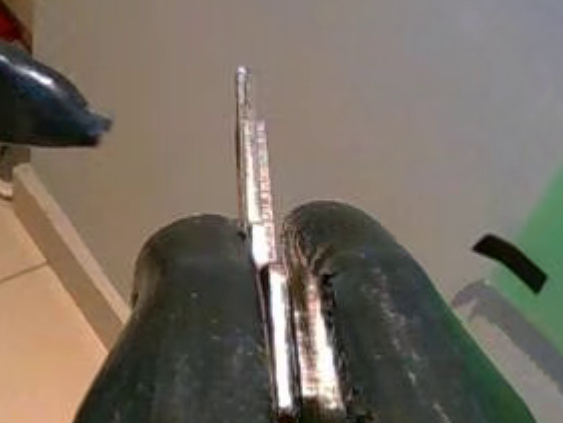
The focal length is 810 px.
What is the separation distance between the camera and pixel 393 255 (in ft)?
0.266

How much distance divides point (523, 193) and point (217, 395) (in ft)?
1.335

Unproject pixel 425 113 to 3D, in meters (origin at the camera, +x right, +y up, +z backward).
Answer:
(0.084, 0.059, -0.486)

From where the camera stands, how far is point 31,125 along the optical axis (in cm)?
17.5

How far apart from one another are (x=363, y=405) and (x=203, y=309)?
15mm

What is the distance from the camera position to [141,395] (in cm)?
6.3

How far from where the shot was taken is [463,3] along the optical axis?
444 mm

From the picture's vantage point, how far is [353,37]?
51.7cm

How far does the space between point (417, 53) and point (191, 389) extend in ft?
1.439

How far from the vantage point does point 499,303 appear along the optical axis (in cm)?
48.3

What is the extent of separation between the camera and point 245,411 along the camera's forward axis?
0.203ft

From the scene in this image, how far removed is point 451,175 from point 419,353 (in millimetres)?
426

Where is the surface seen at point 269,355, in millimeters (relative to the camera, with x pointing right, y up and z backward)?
(-1, -13, -74)

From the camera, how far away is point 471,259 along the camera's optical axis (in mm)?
489

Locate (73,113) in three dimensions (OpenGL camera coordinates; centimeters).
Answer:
(-4.5, 2.1, -17.2)

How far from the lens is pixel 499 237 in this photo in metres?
0.468

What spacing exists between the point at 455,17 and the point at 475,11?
0.014m
